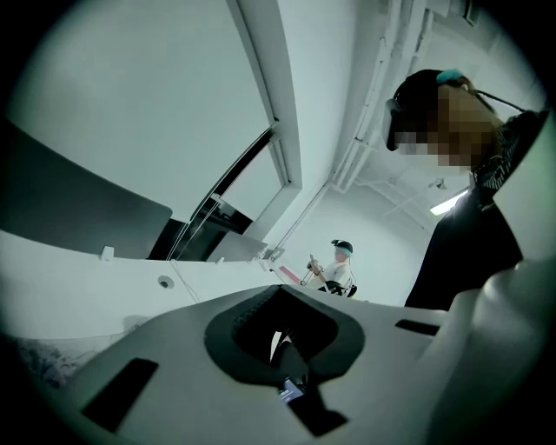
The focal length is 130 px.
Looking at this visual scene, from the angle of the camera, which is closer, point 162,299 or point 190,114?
point 162,299

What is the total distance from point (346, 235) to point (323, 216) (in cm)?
55.3

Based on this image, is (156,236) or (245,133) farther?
(245,133)

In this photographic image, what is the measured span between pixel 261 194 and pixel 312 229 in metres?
1.51

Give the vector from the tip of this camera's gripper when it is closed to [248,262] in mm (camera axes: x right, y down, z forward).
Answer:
(-271, 319, 1086)

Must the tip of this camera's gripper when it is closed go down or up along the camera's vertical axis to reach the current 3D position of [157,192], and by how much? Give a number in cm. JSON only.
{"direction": "up", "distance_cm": 18.1}

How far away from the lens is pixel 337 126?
113.3cm

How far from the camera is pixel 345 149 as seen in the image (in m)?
1.59

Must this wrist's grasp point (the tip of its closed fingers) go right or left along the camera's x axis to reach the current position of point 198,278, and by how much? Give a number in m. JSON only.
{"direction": "left", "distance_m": 0.372}

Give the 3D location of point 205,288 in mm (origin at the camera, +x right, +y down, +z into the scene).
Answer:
(-320, 294, 521)

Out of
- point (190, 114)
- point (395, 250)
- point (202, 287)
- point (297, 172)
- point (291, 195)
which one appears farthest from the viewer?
point (395, 250)

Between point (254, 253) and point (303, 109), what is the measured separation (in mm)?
1126

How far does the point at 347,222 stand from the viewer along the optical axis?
2.29m

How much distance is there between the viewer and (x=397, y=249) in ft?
6.63

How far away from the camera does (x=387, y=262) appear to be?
6.619 feet

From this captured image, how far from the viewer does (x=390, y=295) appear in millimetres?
1885

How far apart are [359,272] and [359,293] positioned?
1.303ft

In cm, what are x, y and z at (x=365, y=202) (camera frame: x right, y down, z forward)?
(176.8, -40.7, 230.1)

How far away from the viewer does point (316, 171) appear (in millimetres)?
1476

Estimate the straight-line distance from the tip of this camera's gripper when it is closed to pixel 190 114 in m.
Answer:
0.60

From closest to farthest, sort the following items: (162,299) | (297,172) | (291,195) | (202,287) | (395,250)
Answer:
(162,299) < (202,287) < (297,172) < (291,195) < (395,250)

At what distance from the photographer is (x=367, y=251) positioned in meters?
2.13

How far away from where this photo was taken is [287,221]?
1.74 m

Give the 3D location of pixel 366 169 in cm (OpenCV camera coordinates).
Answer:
(180.6, -109.3, 222.8)

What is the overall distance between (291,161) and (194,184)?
78.3 cm

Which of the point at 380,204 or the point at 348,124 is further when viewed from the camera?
the point at 380,204

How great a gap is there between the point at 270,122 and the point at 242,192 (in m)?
0.51
